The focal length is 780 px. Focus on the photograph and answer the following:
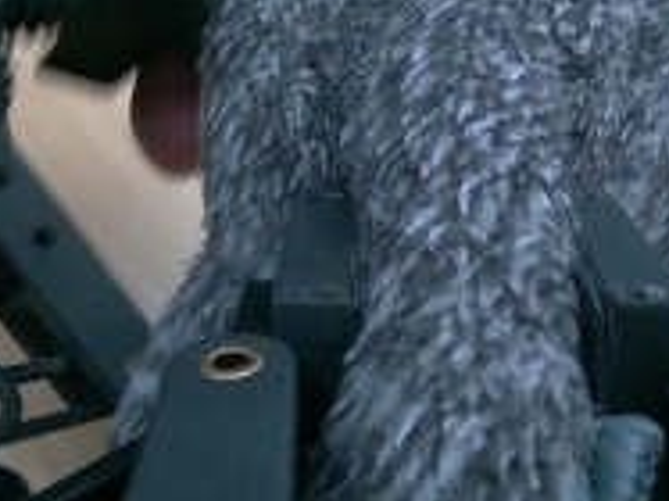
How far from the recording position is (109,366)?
0.376 ft

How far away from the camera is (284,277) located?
7.9 centimetres

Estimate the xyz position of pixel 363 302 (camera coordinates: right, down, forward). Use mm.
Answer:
(3, 5, 75)

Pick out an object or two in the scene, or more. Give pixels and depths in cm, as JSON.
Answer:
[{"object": "grey fuzzy cloth", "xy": [470, 69], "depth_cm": 8.1}]

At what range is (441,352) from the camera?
0.067m

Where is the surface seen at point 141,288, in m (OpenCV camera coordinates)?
(-0.056, 0.010, 0.232)

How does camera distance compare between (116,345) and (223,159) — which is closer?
(223,159)

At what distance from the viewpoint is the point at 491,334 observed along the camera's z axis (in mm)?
67

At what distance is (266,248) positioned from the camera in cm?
9.2

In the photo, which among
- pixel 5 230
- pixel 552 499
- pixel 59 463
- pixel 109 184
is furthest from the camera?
pixel 109 184

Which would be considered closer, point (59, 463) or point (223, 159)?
point (223, 159)

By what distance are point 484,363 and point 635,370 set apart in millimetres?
18

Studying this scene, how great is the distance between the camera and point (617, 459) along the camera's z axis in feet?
0.237

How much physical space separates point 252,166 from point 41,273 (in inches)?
1.53

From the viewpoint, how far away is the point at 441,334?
0.068 meters

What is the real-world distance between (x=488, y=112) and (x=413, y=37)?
0.045 feet

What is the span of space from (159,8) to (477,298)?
95mm

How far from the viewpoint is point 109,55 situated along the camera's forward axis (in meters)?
0.149
